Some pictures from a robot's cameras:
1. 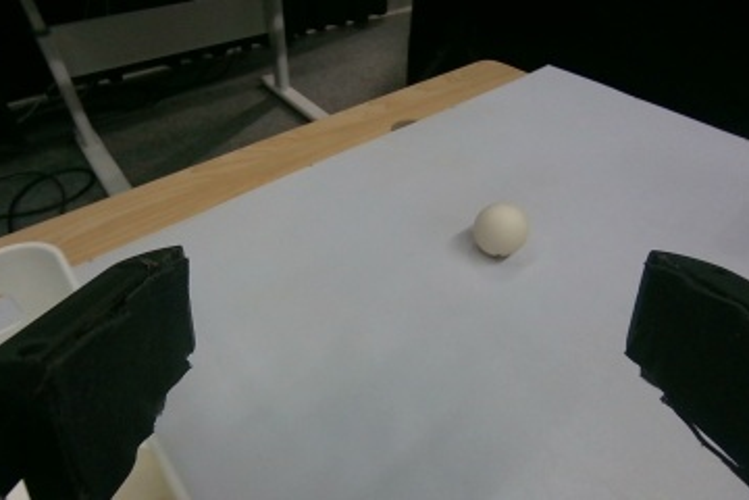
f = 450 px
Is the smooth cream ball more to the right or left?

right

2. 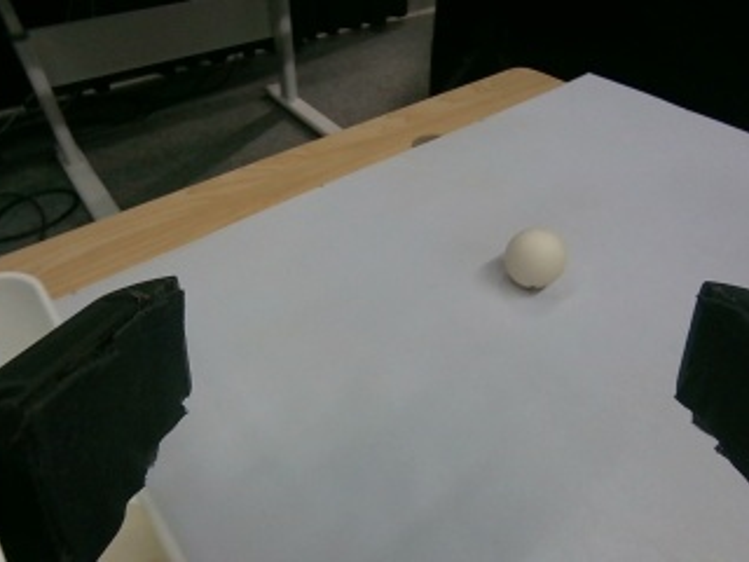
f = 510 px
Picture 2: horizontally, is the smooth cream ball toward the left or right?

right

